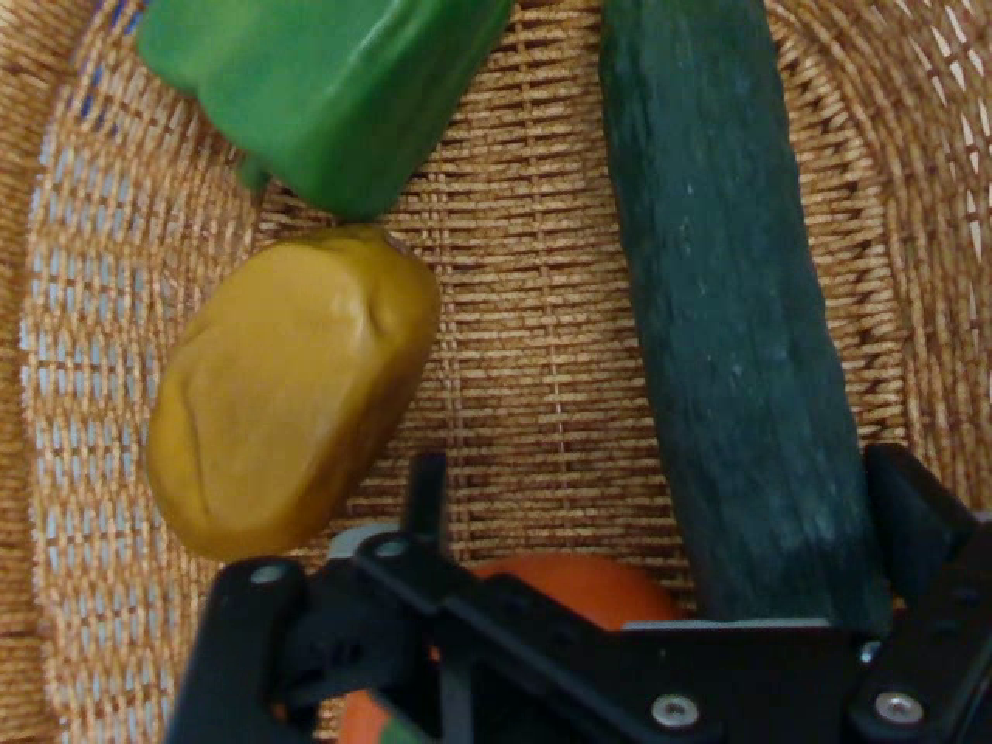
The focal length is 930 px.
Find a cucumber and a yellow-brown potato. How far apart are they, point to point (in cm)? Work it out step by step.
Cucumber: at (741, 365), depth ≈ 18.5 cm
Yellow-brown potato: at (290, 378), depth ≈ 20.6 cm
Offset in the image plane ≈ 9.4 cm
Depth offset = 20.6 − 18.5 = 2.1 cm
Distance = √(offset in the image plane² + depth offset²) = √(9.4² + 2.1²) = 9.6 cm
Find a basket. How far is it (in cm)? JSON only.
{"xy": [126, 213], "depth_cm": 25.1}
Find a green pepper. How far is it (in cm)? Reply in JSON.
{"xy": [335, 93], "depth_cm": 19.7}
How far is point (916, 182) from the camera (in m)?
0.214
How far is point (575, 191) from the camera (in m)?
0.242
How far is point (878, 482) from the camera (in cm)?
17.6
